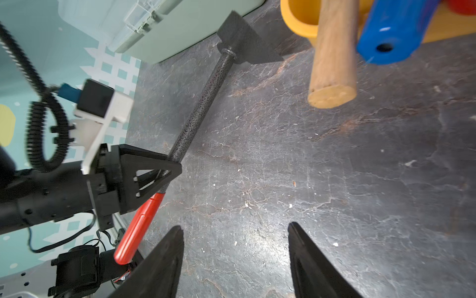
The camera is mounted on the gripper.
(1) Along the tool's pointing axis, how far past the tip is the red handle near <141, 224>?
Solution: Still 104 millimeters.
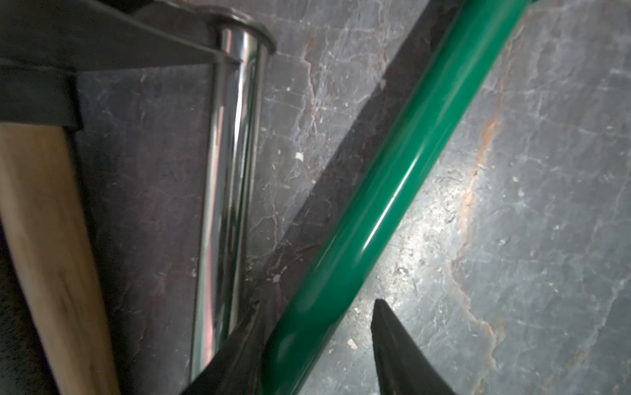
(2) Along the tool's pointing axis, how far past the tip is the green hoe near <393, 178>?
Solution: Still 16 millimeters.
